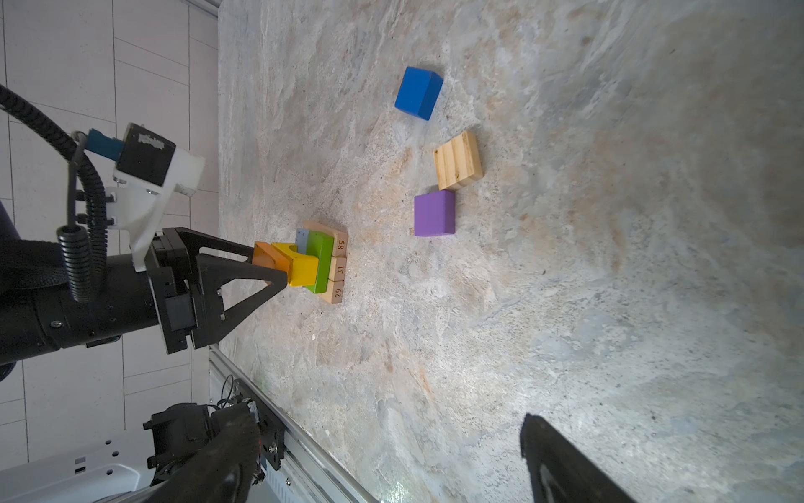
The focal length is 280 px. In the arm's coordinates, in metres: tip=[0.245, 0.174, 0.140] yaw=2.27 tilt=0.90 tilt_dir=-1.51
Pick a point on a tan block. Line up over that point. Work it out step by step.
Tan block: pixel (458, 160)
Spot straight below the gripper: (524, 356)
Offset right in the picture ≈ -0.037 m
Offset up in the picture ≈ 0.127 m
Picture right, in the arm's axes = (cos(yaw), sin(yaw)) = (cos(2.27), sin(2.27)) = (-0.644, 0.765)
Picture up, in the arm's axes = (-sin(yaw), cos(yaw)) = (-0.765, -0.644)
Move = offset right × picture right + offset up × picture up = -0.037 × (-0.644, 0.765) + 0.127 × (-0.765, -0.644) = (-0.073, -0.110) m
Target = tip + move = (0.245, 0.174) + (-0.073, -0.110) = (0.172, 0.064) m
Distance to move = √((-0.073)² + (-0.110)²) = 0.132 m
Lined up before the move (within 0.02 m)? 0.132 ≥ 0.02, so no
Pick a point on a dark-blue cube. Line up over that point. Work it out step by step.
Dark-blue cube: pixel (418, 93)
Spot straight below the gripper: (524, 356)
Offset right in the picture ≈ -0.069 m
Offset up in the picture ≈ 0.185 m
Picture right, in the arm's axes = (cos(yaw), sin(yaw)) = (cos(2.27), sin(2.27)) = (-0.644, 0.765)
Picture up, in the arm's axes = (-sin(yaw), cos(yaw)) = (-0.765, -0.644)
Move = offset right × picture right + offset up × picture up = -0.069 × (-0.644, 0.765) + 0.185 × (-0.765, -0.644) = (-0.097, -0.172) m
Target = tip + move = (0.245, 0.174) + (-0.097, -0.172) = (0.148, 0.002) m
Distance to move = √((-0.097)² + (-0.172)²) = 0.197 m
Lined up before the move (within 0.02 m)? 0.197 ≥ 0.02, so no
